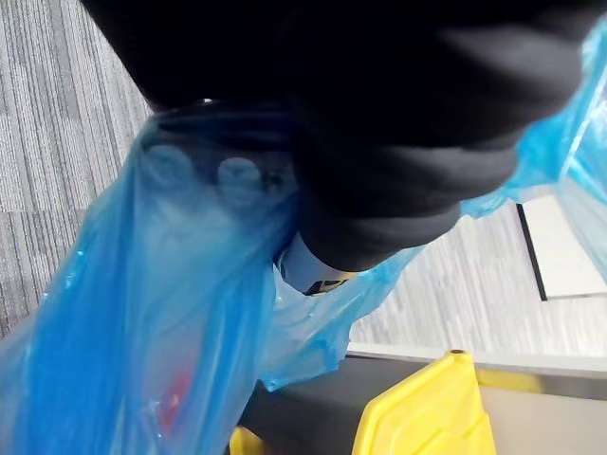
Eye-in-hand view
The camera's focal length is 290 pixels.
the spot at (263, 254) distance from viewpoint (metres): 0.105
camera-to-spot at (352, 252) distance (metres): 0.087
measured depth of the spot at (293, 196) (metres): 0.099
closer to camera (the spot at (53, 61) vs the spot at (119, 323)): spot at (119, 323)
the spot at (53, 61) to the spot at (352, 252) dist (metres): 0.771
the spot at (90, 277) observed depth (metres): 0.102
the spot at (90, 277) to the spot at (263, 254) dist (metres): 0.062
